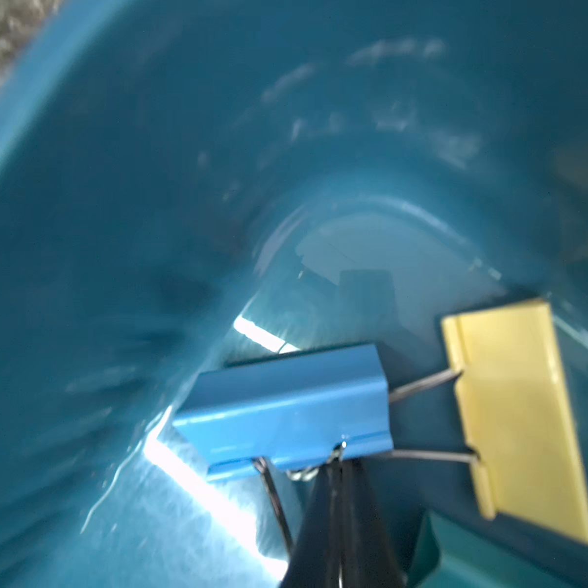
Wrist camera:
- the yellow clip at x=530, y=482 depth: 8.3 centimetres
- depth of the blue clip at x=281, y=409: 8.1 centimetres
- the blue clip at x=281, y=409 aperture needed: 2.9 centimetres
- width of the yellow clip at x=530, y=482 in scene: 2.7 centimetres
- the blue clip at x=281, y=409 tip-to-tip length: 5.2 centimetres
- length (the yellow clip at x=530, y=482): 5.2 centimetres
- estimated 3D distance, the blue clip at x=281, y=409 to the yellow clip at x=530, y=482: 6.5 centimetres
